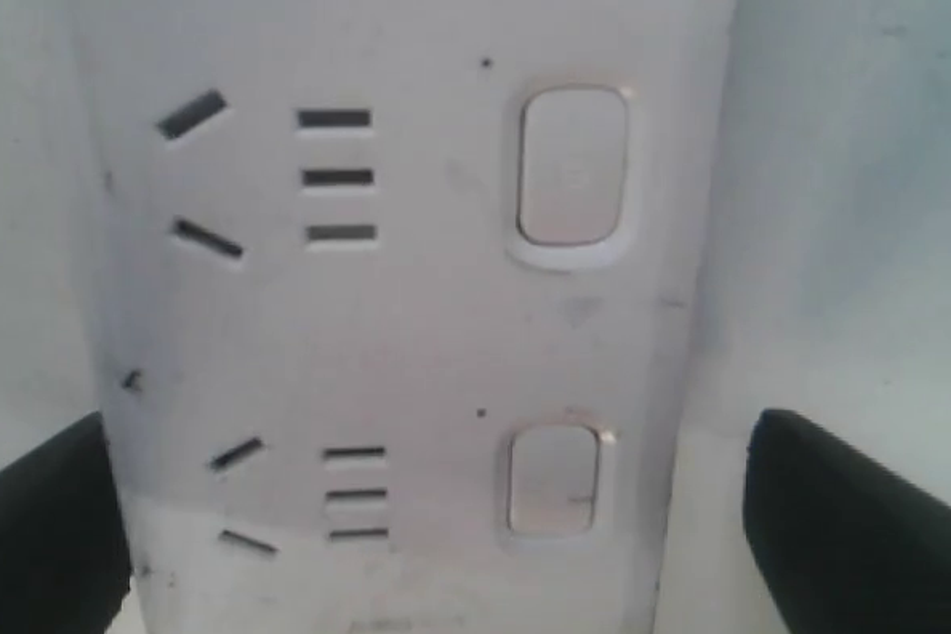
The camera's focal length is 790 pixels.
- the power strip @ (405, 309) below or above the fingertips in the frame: Above.
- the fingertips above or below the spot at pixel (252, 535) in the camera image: Above.
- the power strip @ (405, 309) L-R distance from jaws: Left 0.5 centimeters.
